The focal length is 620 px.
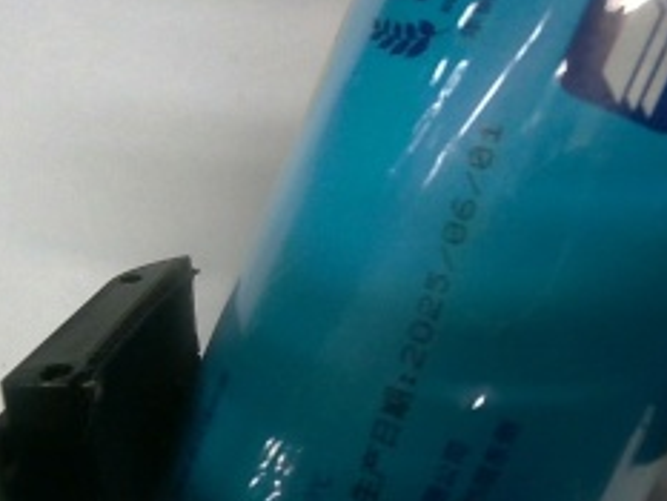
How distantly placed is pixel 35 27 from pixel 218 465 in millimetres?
117

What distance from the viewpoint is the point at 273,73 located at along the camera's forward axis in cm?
12.7

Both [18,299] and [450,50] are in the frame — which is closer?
[450,50]

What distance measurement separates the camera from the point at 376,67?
6.1 centimetres

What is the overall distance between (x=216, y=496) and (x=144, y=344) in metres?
0.022

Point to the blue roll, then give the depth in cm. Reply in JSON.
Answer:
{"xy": [496, 284], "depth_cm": 5.6}

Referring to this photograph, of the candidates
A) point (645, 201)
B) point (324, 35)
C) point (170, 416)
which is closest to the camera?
point (645, 201)

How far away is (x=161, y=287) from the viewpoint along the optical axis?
0.287 feet

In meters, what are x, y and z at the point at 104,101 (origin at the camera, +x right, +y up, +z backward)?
(-0.049, 0.032, -0.138)

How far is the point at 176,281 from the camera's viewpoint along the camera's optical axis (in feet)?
0.297

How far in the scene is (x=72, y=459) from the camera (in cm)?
6.7

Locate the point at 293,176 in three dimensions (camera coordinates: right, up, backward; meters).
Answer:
(-0.004, 0.008, -0.067)

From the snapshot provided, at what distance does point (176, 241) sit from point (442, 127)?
0.291 feet

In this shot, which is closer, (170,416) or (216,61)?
(170,416)

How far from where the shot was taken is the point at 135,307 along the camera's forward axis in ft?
0.266

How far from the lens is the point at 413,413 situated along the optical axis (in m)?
0.058

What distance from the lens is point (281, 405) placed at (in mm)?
63
